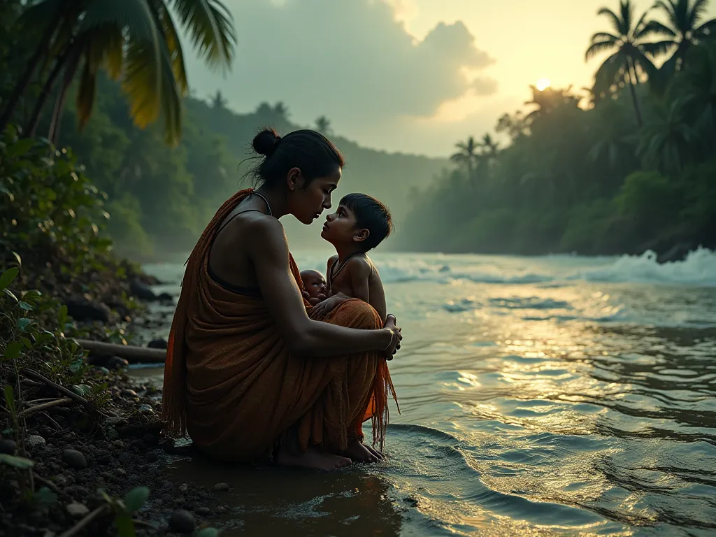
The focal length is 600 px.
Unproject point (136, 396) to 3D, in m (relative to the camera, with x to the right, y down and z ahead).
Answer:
(-1.22, 0.71, 3.28)

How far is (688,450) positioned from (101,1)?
28.8 feet

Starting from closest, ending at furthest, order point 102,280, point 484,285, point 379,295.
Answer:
1. point 379,295
2. point 102,280
3. point 484,285

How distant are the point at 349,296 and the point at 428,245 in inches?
2873

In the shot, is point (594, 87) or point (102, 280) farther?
point (594, 87)

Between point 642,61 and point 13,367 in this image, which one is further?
point 642,61

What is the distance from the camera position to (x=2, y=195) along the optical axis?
518 centimetres

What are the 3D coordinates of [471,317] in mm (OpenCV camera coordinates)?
(1638, 701, 8594)

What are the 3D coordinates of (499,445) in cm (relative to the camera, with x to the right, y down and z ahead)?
(66, 83, 278)

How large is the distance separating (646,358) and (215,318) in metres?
4.04

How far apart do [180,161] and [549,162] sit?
30.4 metres

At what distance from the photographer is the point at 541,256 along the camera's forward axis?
41.5 m

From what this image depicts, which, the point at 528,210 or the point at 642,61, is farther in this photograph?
the point at 528,210

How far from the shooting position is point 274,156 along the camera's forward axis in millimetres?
2514

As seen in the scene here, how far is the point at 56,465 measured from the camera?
6.59 ft

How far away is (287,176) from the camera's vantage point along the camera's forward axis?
2.50m

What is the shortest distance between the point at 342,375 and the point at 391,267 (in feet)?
56.6

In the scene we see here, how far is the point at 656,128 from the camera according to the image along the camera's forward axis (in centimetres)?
3008

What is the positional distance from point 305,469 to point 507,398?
1785mm

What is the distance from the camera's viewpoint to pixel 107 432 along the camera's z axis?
2.53 metres

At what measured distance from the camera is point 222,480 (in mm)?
2254

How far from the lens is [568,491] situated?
219cm

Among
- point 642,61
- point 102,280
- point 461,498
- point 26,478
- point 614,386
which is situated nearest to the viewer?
point 26,478
